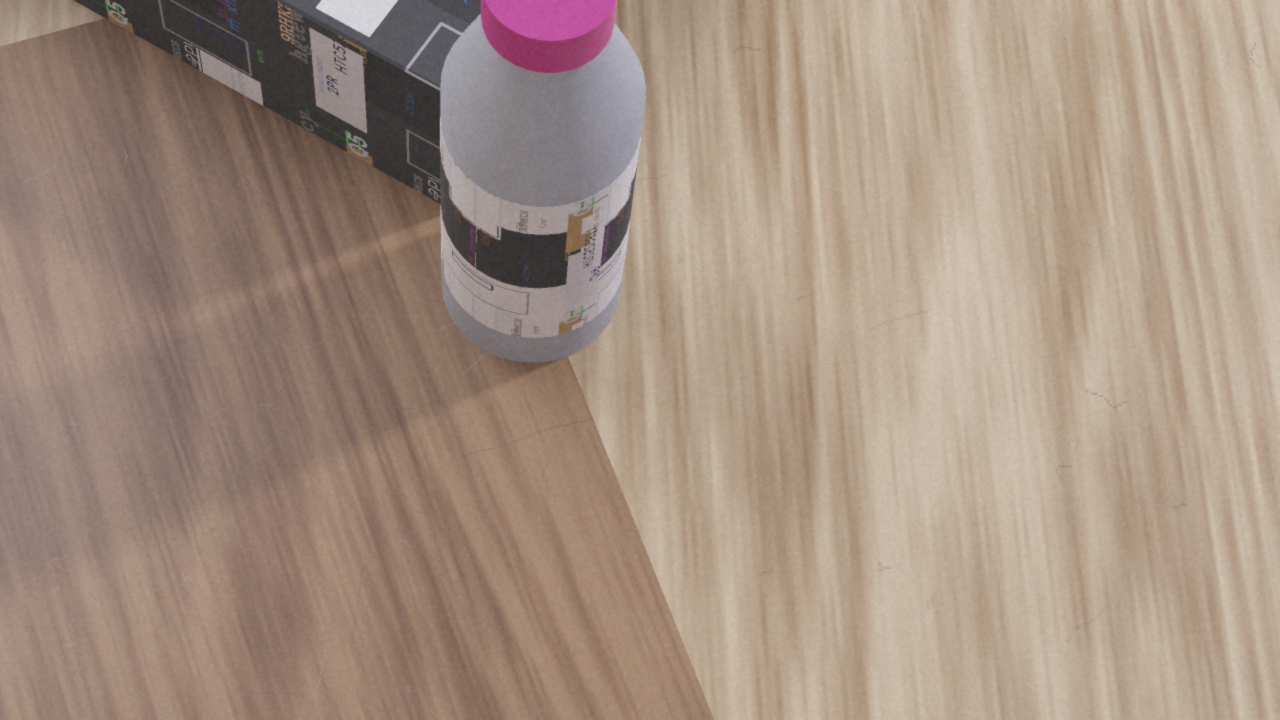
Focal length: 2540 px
Pixel x=642, y=81 is at a depth of 60 centimeters.
Looking through the camera, the bottle at pixel x=538, y=174 is about 58 centimeters away.
In the depth comparison of pixel x=584, y=143 and pixel x=1080, y=121, the closer one is pixel x=584, y=143.
From the lens, pixel x=616, y=254 is about 64 centimeters away.
A string stretched from the bottle at pixel x=538, y=174 to pixel x=1080, y=121 would measure 20 centimeters.
The distance between the lens and pixel x=457, y=221 is 62 centimeters.
Along the camera's viewing axis, pixel x=433, y=49 is 64 centimeters out.
